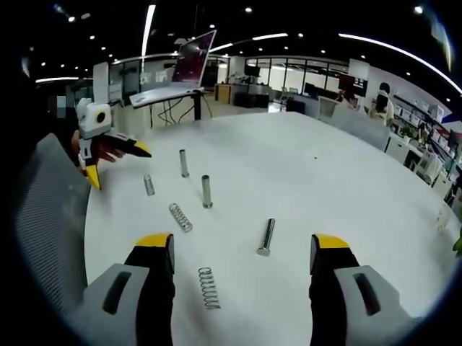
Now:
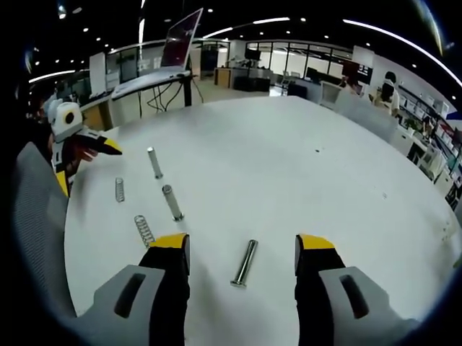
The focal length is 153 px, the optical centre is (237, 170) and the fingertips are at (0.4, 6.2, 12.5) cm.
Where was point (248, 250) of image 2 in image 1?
[268, 225]
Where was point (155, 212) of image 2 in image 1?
[186, 202]
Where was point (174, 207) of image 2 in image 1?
[208, 193]
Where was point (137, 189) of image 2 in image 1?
[165, 185]
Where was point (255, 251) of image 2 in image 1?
[273, 227]
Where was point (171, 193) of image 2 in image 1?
[208, 181]
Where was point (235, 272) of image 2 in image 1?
[260, 241]
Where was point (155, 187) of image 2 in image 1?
[183, 184]
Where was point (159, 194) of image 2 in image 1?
[187, 189]
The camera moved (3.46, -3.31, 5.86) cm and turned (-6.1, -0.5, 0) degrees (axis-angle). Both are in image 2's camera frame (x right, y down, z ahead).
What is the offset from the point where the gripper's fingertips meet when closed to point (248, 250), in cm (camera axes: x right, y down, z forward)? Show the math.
Same point in image 1: (268, 225)
Lens distortion: too large to triangulate
Depth by eye ≈ 15.8 cm
Right of the camera ≈ 1.3 cm
Down from the camera ≈ 9.3 cm
From the fingertips = (right, down, depth) − fingertips = (1.3, 9.3, 15.8) − (0.4, 6.2, 12.5) = (0.9, 3.1, 3.3) cm
Between the fingers? no
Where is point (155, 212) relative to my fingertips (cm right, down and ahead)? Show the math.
Same point in image 1: (186, 202)
Lens distortion: too large to triangulate
Depth by eye ≈ 19.2 cm
Right of the camera ≈ -11.7 cm
Down from the camera ≈ 6.1 cm
From the fingertips = (right, down, depth) − fingertips = (-11.7, 6.1, 19.2) − (0.4, 6.2, 12.5) = (-12.1, -0.1, 6.7) cm
Between the fingers? no
